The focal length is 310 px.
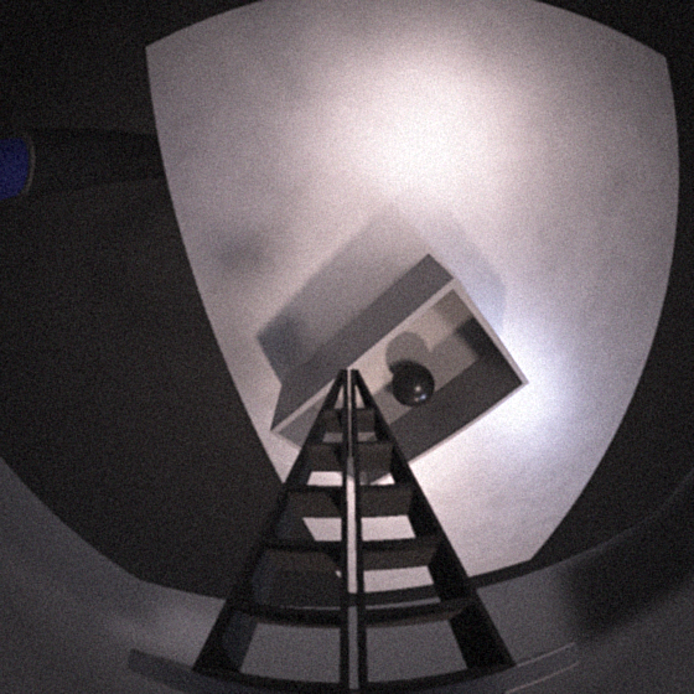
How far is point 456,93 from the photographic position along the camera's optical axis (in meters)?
0.18

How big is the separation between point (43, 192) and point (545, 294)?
576 millimetres

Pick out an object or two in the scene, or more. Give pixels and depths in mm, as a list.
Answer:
- bin (426, 342): 293 mm
- ball (413, 384): 271 mm

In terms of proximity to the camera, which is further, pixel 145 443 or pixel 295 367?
pixel 145 443

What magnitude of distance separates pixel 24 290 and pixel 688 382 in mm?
4282

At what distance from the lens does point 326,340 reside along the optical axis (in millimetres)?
294

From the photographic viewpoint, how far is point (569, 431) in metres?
0.38

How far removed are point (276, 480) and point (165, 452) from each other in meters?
0.66

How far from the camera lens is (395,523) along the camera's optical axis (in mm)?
481

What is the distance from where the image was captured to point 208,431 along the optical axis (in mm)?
1368

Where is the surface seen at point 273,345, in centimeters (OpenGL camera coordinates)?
(-7.2, 0.2, -29.7)

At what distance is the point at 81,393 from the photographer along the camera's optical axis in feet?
4.17

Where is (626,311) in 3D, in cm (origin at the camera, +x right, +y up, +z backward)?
(34.8, 4.4, -27.6)

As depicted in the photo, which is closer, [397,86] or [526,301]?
[397,86]

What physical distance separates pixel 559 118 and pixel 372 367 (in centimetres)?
30.8

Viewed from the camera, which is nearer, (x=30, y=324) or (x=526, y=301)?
(x=526, y=301)

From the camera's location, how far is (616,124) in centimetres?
16.9

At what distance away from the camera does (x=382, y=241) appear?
0.25 m
